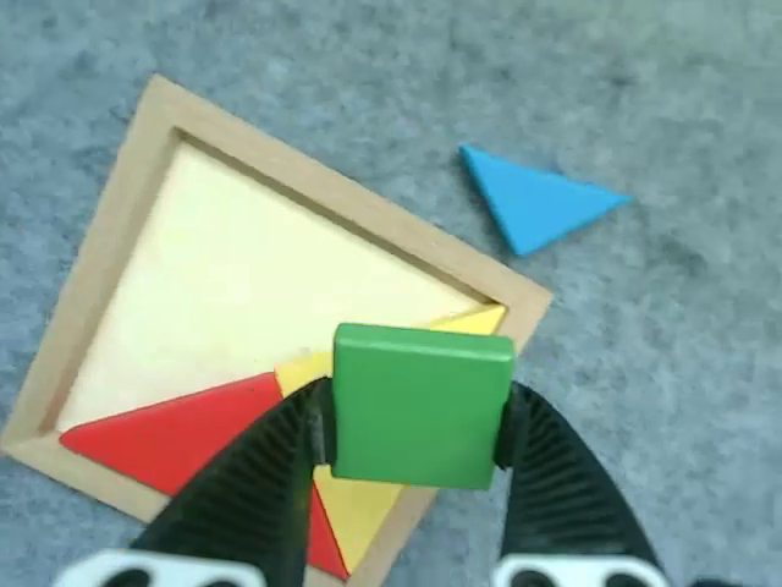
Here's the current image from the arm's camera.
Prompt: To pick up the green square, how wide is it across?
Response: approx. 1.4 inches

